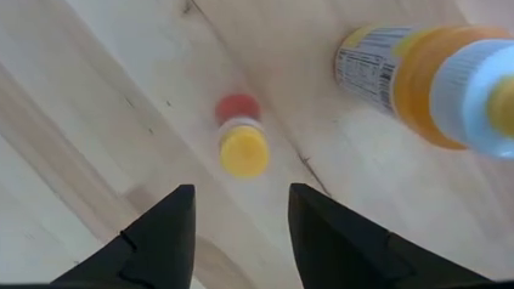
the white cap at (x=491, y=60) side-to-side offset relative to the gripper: 5.2 centimetres right.
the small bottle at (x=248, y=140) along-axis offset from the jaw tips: 2.3 centimetres.
